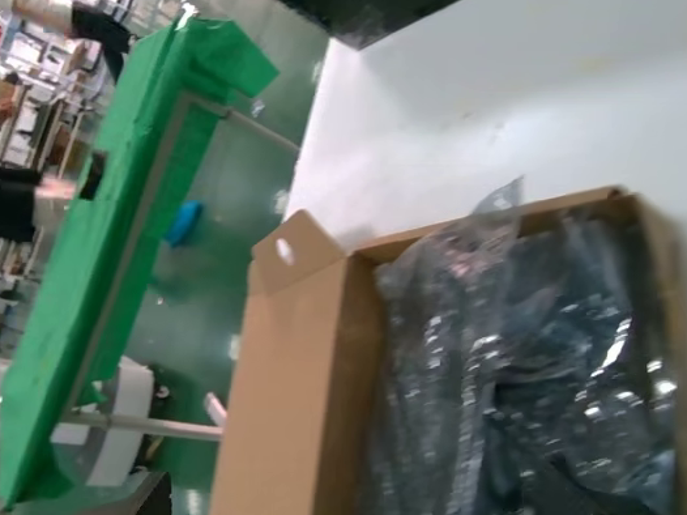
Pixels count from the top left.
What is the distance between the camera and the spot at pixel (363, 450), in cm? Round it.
33 cm
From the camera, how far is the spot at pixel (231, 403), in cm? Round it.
50 cm
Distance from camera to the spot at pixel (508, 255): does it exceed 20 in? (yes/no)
no
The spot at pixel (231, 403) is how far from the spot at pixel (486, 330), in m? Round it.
0.34 m
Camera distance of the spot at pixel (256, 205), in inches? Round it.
89 in
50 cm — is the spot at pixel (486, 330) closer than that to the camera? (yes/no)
yes
